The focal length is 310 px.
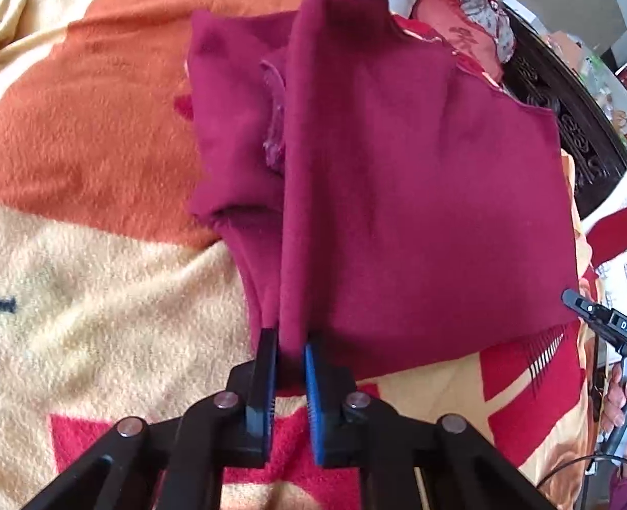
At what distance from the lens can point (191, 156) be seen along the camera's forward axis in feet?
0.461

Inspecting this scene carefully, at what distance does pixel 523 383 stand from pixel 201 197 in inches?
10.26

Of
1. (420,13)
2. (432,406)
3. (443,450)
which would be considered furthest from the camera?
(420,13)

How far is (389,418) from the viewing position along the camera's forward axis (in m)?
0.072

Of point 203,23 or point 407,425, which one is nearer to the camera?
point 407,425

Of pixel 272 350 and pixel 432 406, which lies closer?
pixel 272 350

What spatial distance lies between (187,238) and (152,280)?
2.5cm

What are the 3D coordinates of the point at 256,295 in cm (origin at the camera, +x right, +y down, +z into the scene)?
(-2.4, 1.7, 12.8)

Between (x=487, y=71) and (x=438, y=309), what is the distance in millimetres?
949

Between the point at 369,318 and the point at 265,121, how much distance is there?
9.7 cm

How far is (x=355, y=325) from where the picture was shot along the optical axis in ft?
0.401

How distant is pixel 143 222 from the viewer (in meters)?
0.119

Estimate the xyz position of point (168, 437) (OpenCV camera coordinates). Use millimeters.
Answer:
(-37, 48, 65)

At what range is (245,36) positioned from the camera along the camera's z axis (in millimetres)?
145

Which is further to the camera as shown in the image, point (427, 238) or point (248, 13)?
point (248, 13)

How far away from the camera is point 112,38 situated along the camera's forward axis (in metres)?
0.130

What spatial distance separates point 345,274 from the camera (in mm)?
121

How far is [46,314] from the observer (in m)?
0.082

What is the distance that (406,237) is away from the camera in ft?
0.456

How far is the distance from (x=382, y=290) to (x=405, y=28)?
1.561 ft

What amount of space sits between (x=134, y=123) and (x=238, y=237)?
0.267ft

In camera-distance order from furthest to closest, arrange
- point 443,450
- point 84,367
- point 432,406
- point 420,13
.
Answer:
point 420,13 → point 432,406 → point 84,367 → point 443,450

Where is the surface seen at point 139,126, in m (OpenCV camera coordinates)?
(-0.085, -0.065, 0.128)
